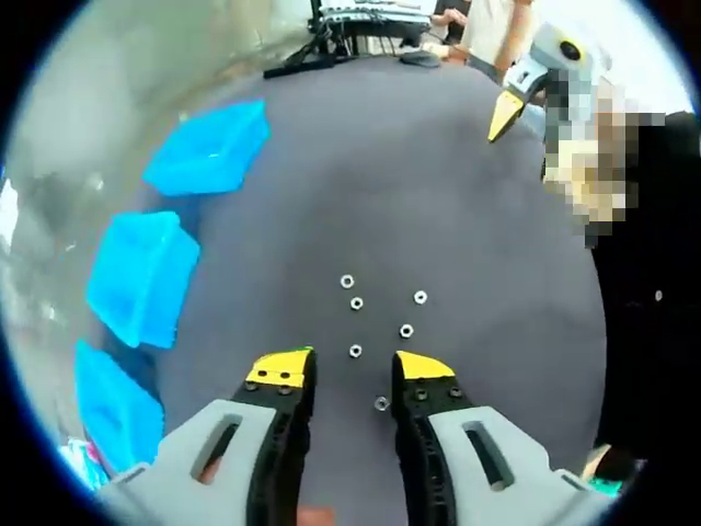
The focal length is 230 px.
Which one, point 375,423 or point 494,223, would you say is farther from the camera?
point 494,223

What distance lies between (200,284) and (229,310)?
0.149 ft

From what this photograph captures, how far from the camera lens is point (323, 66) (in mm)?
395

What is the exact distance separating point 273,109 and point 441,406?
1.380 feet

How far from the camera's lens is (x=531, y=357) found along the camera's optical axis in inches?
4.98

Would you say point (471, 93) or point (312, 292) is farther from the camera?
point (471, 93)

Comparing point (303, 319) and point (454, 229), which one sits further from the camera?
point (454, 229)

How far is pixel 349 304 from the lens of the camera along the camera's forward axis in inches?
6.33

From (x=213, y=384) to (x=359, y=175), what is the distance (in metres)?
0.228

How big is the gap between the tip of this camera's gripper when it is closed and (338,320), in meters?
0.034

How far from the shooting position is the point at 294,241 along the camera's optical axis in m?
0.189

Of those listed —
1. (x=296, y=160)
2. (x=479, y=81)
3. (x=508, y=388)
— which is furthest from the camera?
(x=479, y=81)

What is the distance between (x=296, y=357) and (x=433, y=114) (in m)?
0.324

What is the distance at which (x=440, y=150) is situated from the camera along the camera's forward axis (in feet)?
0.752

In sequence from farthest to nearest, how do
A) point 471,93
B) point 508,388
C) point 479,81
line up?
point 479,81 → point 471,93 → point 508,388

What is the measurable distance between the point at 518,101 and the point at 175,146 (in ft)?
1.398

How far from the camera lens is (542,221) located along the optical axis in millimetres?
178

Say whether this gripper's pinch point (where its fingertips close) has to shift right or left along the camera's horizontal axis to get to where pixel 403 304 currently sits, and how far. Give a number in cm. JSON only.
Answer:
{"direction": "right", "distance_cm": 3.5}

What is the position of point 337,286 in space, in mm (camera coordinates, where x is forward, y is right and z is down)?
(168, -14, 23)

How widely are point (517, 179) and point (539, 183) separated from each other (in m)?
0.035

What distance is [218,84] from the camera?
458 mm

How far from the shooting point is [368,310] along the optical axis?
6.20 inches

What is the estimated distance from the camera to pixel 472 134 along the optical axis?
244mm

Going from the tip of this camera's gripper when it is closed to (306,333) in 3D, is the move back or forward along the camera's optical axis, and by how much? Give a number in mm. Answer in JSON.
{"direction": "forward", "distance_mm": 29}

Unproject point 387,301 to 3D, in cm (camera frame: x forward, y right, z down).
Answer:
(16.0, 2.1, 3.3)

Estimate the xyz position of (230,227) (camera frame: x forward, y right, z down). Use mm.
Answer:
(203, -124, -26)

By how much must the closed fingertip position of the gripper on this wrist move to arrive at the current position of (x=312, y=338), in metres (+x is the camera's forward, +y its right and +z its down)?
(0.027, -0.028, 0.007)
